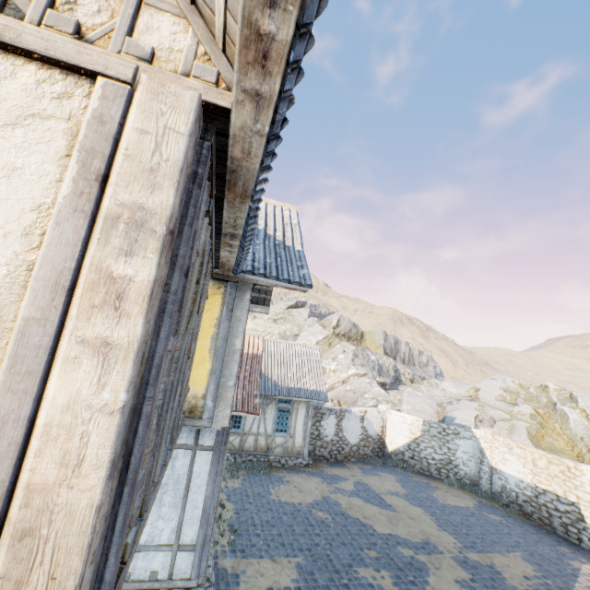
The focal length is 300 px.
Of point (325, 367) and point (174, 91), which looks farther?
point (325, 367)

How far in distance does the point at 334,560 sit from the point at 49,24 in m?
11.8

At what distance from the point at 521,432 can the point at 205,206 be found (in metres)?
22.0

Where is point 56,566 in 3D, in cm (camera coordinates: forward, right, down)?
(127, -102, 117)

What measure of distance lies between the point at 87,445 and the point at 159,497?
5.72 metres

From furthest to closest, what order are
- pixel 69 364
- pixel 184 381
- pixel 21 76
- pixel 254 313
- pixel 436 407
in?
pixel 254 313, pixel 436 407, pixel 184 381, pixel 21 76, pixel 69 364

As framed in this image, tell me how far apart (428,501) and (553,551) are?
169 inches

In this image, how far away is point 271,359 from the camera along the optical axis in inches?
679

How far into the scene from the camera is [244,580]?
7.31 metres

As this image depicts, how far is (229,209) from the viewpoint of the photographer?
311cm

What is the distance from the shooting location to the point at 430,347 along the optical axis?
78250 mm

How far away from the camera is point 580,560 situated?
10.3 metres

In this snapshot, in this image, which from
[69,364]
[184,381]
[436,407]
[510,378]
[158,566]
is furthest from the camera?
[510,378]

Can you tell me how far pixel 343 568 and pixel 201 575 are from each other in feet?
15.1

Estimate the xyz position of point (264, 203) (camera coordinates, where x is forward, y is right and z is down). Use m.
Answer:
(8.75, -0.92, -2.72)

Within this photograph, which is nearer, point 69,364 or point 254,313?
point 69,364

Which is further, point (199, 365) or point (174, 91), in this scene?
point (199, 365)

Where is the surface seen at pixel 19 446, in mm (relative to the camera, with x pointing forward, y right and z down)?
(1271, -1185, 653)

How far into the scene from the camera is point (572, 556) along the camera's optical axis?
34.6ft

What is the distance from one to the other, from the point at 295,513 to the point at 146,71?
1297 cm

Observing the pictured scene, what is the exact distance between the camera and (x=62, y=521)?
1.30 metres

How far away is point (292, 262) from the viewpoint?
6750mm

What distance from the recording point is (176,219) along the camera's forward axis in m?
1.78
